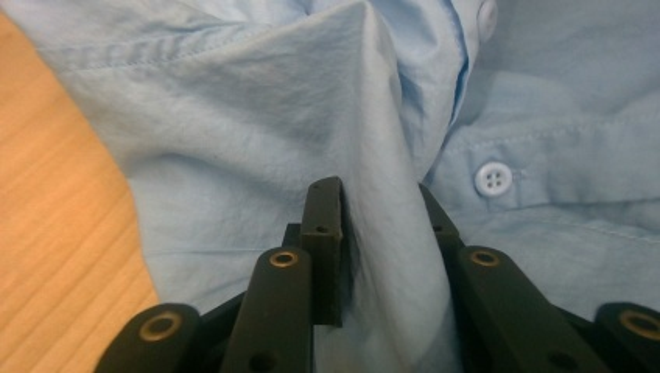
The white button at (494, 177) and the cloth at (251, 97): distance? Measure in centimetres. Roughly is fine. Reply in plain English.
A string stretched from the white button at (494, 177) to the cloth at (251, 97) would measure 8cm.
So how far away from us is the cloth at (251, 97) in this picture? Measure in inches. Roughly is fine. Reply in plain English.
Seen from the camera, the cloth at (251, 97) lies at a depth of 4in.
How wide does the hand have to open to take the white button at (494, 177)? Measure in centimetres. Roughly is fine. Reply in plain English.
The real width of the white button at (494, 177) is roughly 1cm.
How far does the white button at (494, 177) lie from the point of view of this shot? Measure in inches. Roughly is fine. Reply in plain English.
In camera coordinates, the white button at (494, 177) has a depth of 4in.
